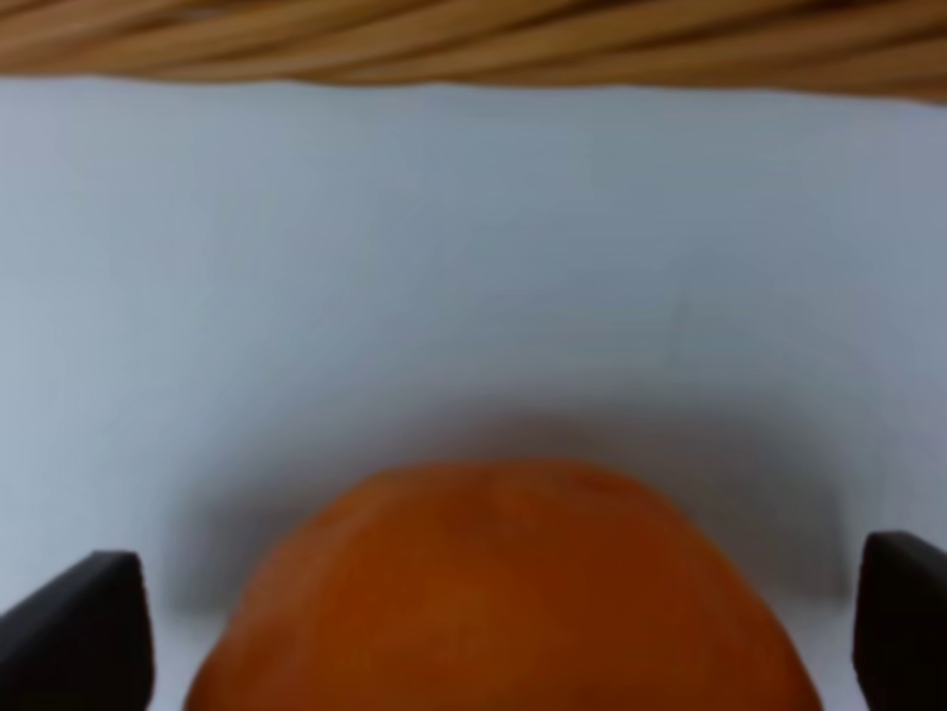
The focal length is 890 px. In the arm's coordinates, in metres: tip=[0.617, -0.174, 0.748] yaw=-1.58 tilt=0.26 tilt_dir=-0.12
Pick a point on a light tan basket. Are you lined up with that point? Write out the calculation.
Light tan basket: at (844, 45)
Where the gripper would land: (507, 590)
Gap right in the image ≈ 0.049 m
Gap up in the image ≈ 0.072 m
Image right, in the arm's axes = (cos(yaw), sin(yaw)) = (cos(-1.58), sin(-1.58)) = (-0.009, -1.000)
Image up, in the arm's axes = (-sin(yaw), cos(yaw)) = (1.000, -0.009)
Move = gap right * image right + gap up * image up = 0.049 * (-0.009, -1.000) + 0.072 * (1.000, -0.009) = (0.072, -0.050) m
Goal = tip + move = (0.617, -0.174) + (0.072, -0.050) = (0.689, -0.224) m
Distance to move = sqrt(0.072^2 + (-0.050)^2) = 0.088 m
Lined up (within 0.02 m)? 0.088 >= 0.02, so no
